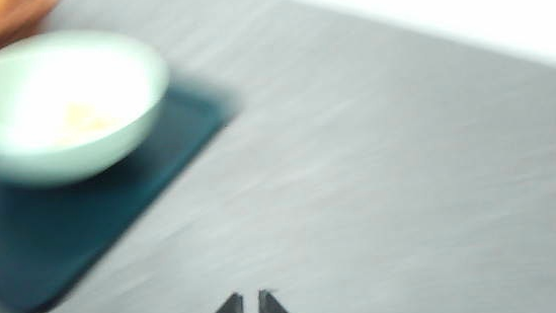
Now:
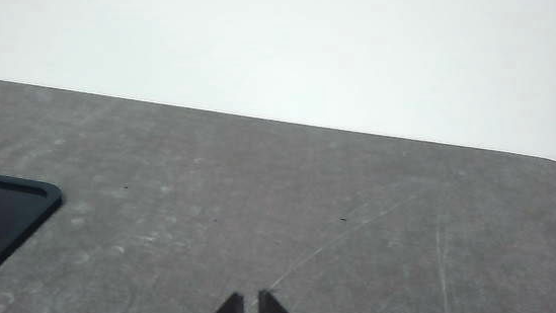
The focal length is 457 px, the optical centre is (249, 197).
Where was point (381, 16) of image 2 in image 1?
out of view
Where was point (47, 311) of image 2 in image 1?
[226, 229]
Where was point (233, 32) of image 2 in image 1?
out of view
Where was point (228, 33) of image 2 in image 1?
out of view
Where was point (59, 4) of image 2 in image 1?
out of view
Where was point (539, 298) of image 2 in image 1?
out of view
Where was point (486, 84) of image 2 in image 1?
out of view
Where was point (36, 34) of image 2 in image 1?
out of view
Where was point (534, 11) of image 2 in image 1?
out of view
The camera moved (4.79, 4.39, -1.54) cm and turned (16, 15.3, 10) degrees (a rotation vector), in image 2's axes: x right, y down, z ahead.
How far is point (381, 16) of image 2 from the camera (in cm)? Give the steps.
Same point in image 1: out of view, so can't triangulate
Depth ≈ 64.0 cm
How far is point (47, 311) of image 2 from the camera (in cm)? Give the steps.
Same point in image 1: (226, 229)
Lens distortion: small
With the camera's turn undone = (226, 229) rotated by (-16, -15.3, -10) degrees = (112, 384)
Shift in y = 384 - 311 = 73 px
Pixels from centre = 384 - 197 = 187 px
Depth = (focal length × move down - pixels from centre × move ahead) / shift = (457 × 4.39 - 187 × (-1.54)) / 73 = (2006.23 - (-287.98)) / 73 = 2294.21 / 73 = 31.4 cm
